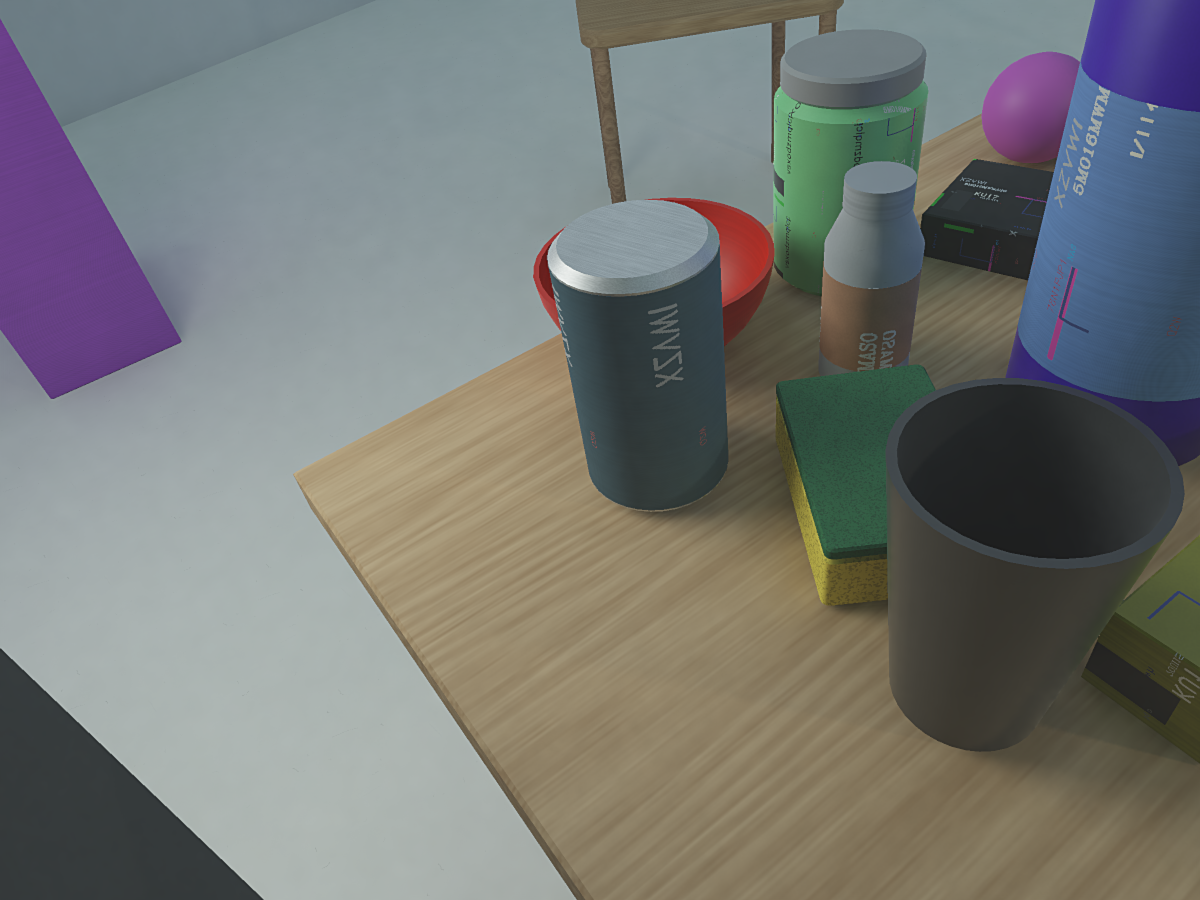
1. what is distance of the jar located at (836, 131) to the camera
Tell me briefly.
Estimated at 421 mm.
2. Depth estimate for the can located at (645, 350), please. Tell me briefly.
Somewhere near 323 mm.
3. Let me know the depth of the spot at pixel (123, 469). Tell me briefly.
Close to 1472 mm.
4. The jar located at (836, 131) to the can located at (645, 350), how far? Tell me briefly.
About 182 mm.
5. Tell me if the bottle located at (871, 272) is farther away than the ball located at (1030, 106).
nope
6. distance from camera to the spot at pixel (584, 281)? Tell me briefly.
Somewhere near 312 mm.
7. I want to know how far the ball located at (1030, 106) is from the bottle located at (871, 272). Answer in a sentence.
It comes to 248 mm.
8. Depth of the spot at pixel (453, 200) from the viewer? Tell me briefly.
Close to 2061 mm.
